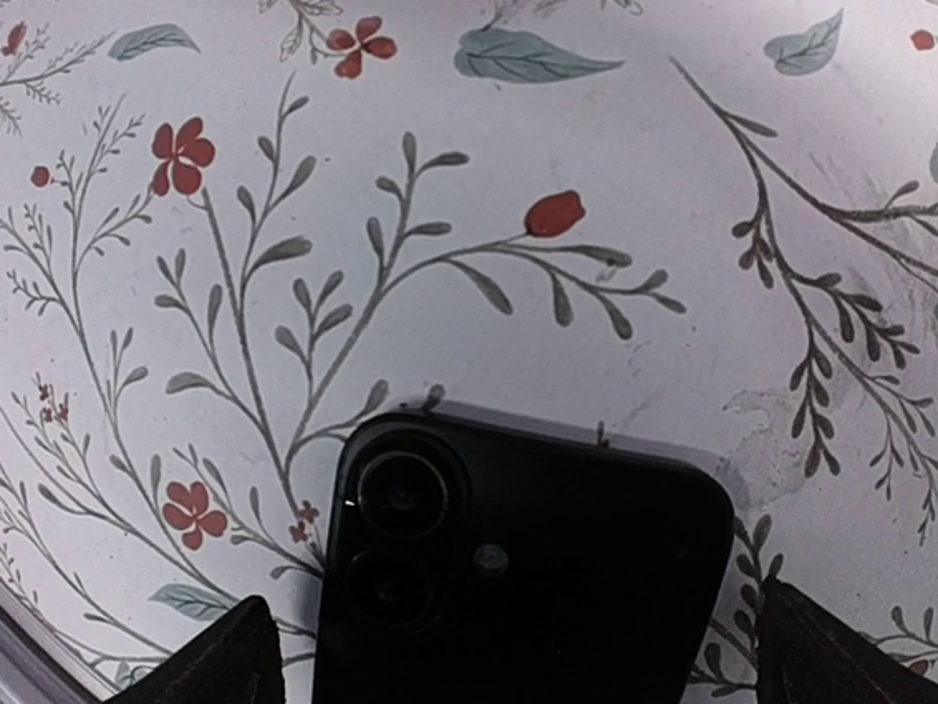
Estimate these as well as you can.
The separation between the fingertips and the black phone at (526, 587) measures 1 centimetre.
